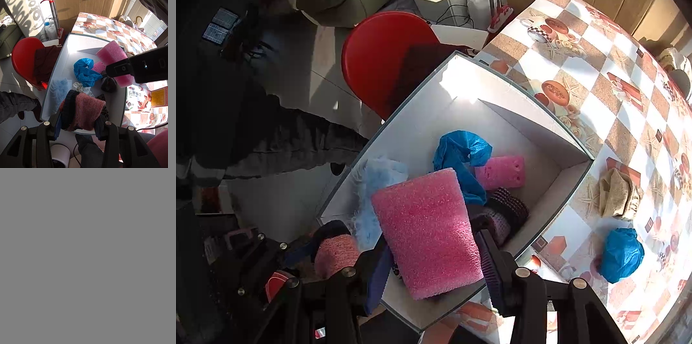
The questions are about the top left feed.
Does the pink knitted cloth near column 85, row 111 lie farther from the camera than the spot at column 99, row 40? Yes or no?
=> no
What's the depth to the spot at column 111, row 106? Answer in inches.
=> 10.3 in
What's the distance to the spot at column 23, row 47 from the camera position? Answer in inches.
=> 14.5 in
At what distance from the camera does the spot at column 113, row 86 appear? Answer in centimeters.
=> 24.2 cm
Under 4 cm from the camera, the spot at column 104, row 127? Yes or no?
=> no
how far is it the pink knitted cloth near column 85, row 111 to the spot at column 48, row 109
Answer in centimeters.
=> 15.3 cm
